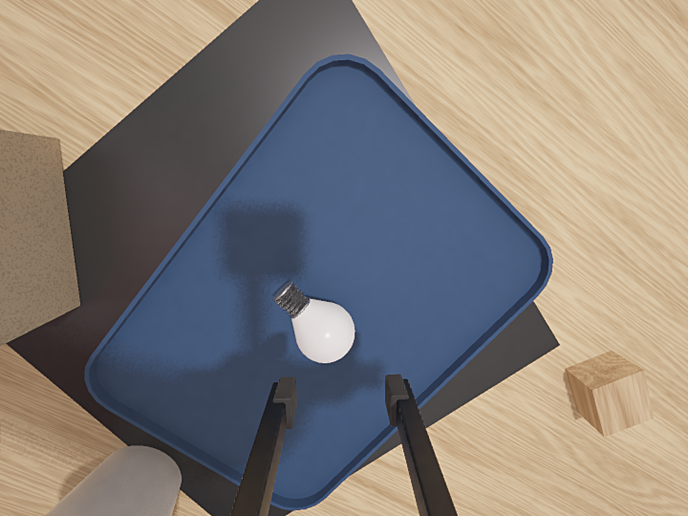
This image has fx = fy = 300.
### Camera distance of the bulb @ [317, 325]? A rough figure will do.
180 millimeters

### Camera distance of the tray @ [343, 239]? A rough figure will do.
201 millimeters

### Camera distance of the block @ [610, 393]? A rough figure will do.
216 millimeters

